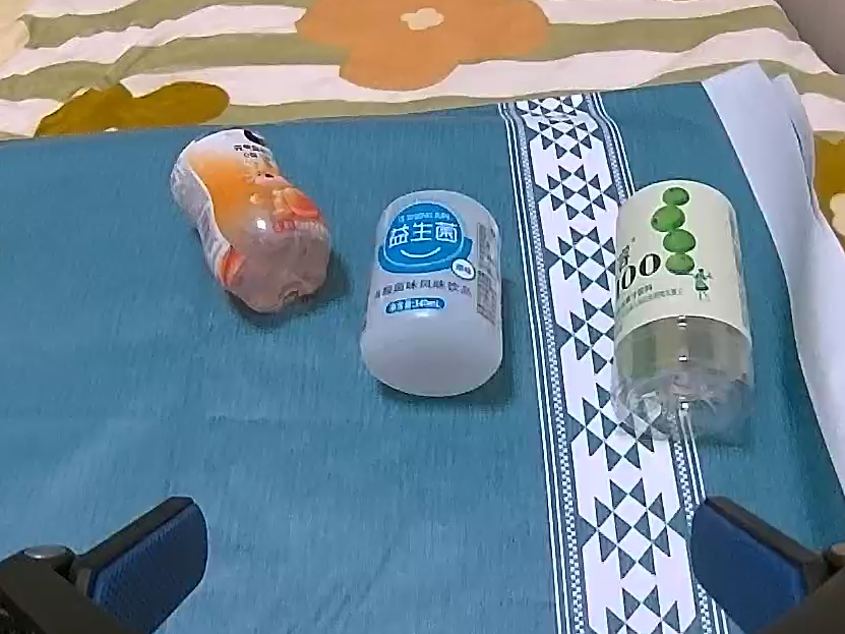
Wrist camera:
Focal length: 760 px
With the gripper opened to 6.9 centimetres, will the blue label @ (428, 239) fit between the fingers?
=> Yep
